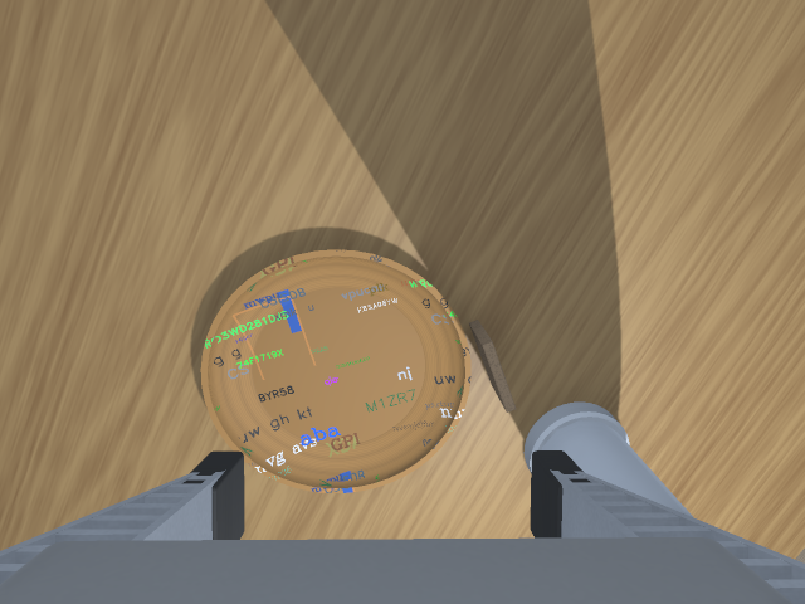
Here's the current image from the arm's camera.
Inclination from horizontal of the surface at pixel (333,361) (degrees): 0°
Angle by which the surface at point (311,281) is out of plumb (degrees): 67°
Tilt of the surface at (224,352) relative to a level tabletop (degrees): 32°
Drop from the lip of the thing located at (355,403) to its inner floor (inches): 0.7 in
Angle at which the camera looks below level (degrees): 71°
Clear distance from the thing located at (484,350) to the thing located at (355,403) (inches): 0.3 in
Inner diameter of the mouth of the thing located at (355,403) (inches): 7.9 in
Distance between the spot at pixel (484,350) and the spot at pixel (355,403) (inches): 4.9 in
